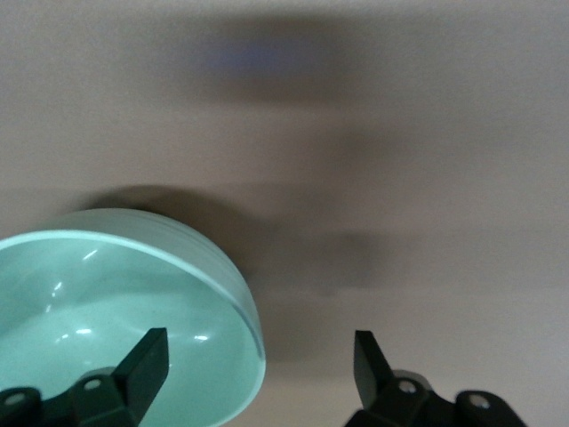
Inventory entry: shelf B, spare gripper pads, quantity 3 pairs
> i need the depth for the point at (284, 89)
About 15.0 cm
> Distance of the point at (220, 304) from the lens?
About 19.2 cm
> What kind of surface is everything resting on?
A plain, light greyish-beige surface
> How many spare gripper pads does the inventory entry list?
The entry lists 3 pairs of spare gripper pads.
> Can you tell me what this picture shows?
A shiny, pale teal bowl sits at the left on a plain, light surface, with two black gripper fingers reaching in from the bottom edge and soft shadows behind.
> Give me the depth of the green bowl located at (116, 303).
About 19.4 cm
